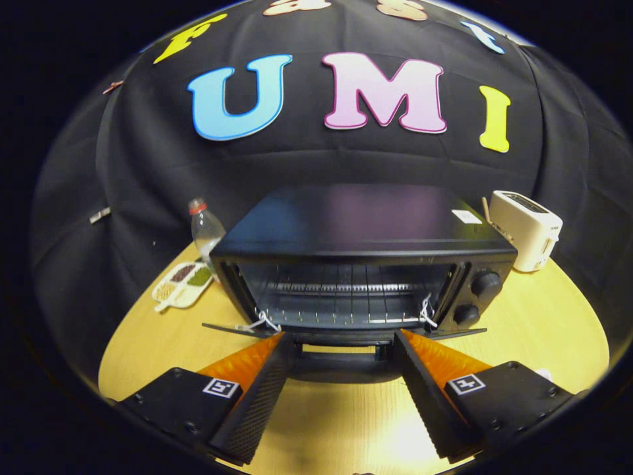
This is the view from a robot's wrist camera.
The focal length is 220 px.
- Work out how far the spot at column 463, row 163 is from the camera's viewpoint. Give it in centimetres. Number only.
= 54.6
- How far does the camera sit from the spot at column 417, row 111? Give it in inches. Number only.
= 18.8
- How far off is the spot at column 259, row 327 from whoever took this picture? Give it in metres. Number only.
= 0.286
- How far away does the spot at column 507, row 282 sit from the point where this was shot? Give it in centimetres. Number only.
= 32.1
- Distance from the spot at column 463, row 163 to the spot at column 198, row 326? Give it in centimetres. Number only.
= 87.4
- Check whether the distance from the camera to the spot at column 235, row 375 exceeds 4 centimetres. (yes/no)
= yes
